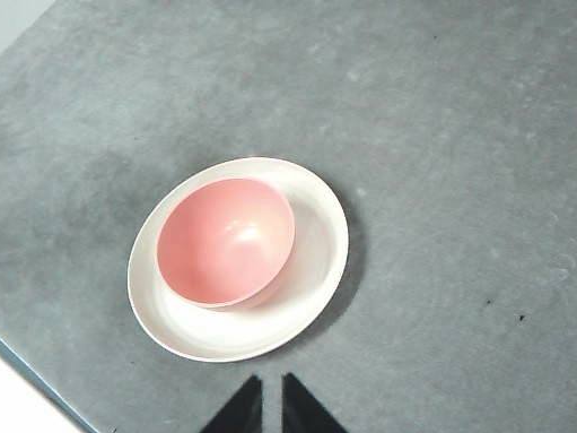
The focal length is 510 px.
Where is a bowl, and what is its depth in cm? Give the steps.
Position in the image: (224, 248)
Opposite edges: (192, 302), (258, 181)
Span in pixels = sqrt((258 - 192)**2 + (302 - 181)**2) = 138 px
True span ~ 11.8 cm
Distance from the camera = focal length * true span / span in pixels = 510 * 11.8 / 138 = 43.6 cm
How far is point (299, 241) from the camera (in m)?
0.451
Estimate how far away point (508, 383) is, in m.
0.354
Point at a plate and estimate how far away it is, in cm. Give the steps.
Position in the image: (201, 334)
Opposite edges: (141, 324), (334, 195)
Span in pixels = sqrt((334 - 141)**2 + (324 - 195)**2) = 232 px
True span ~ 20.6 cm
Distance from the camera = focal length * true span / span in pixels = 510 * 20.6 / 232 = 45.3 cm
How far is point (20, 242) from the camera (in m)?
0.555
